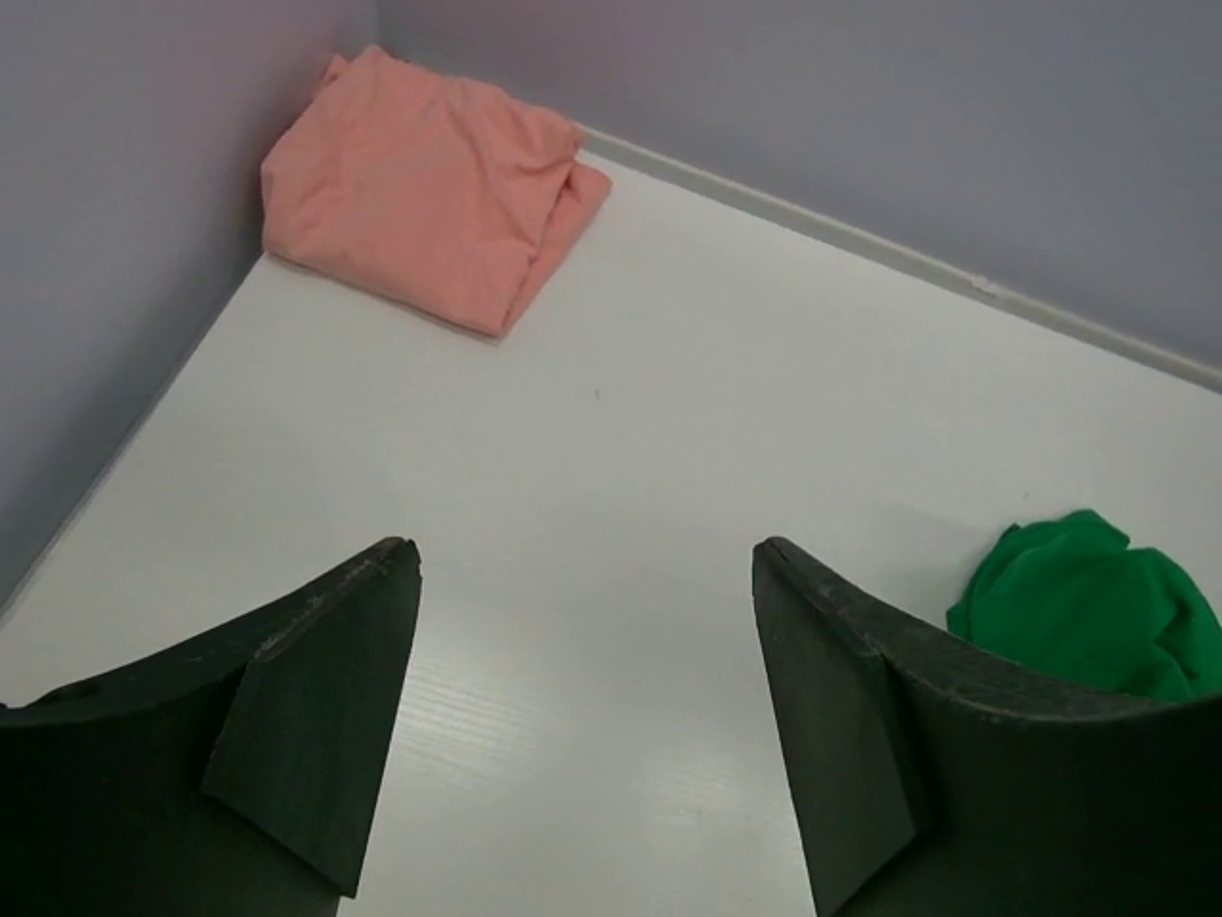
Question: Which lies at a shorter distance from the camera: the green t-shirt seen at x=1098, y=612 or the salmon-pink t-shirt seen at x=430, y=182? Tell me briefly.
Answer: the green t-shirt

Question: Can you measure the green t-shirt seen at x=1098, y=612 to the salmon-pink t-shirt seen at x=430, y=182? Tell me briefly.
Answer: My estimate is 553 mm.

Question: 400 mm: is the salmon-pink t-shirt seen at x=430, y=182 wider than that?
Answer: no

